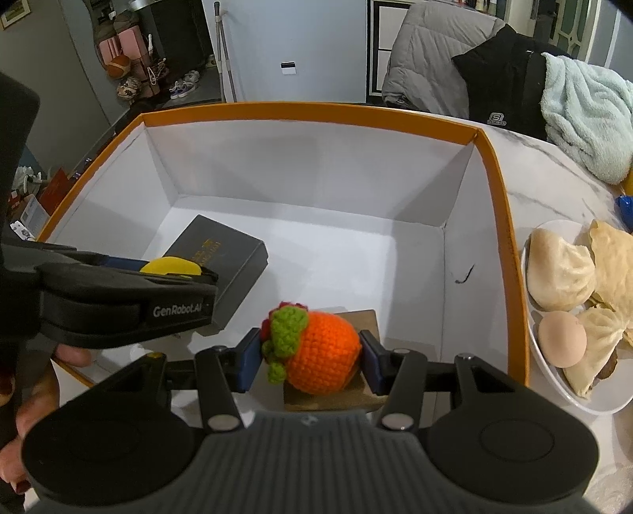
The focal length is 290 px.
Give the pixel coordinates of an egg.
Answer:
(561,337)

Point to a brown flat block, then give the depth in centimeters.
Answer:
(356, 395), 13.3 centimeters

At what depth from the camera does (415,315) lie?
8.41 inches

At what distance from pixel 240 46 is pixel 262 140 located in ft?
4.50

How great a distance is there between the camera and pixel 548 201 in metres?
0.27

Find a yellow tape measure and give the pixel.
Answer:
(170, 266)

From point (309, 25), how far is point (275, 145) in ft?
4.59

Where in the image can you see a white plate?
(601, 399)

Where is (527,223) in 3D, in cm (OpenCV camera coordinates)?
(23.6, -5.2, 25.4)

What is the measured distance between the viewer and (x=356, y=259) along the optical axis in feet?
0.80

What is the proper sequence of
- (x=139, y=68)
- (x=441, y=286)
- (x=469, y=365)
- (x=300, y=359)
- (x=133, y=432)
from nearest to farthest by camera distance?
(x=133, y=432) → (x=469, y=365) → (x=300, y=359) → (x=441, y=286) → (x=139, y=68)

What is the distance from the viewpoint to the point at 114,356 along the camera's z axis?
21.4 centimetres

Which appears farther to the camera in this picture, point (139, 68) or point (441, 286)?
point (139, 68)

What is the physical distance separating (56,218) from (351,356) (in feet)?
0.77

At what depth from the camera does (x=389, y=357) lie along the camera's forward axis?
10.3 centimetres

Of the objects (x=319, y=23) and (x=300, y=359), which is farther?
(x=319, y=23)

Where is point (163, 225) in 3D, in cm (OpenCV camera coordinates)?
(-15.3, -4.8, 28.7)

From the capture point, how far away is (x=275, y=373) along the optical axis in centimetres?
11.8

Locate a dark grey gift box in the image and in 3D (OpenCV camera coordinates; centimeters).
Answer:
[222,257], at (-6.5, -1.0, 22.0)

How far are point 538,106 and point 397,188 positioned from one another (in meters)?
0.56

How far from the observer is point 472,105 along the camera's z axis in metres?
0.59

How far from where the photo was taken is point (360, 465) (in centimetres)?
4.5
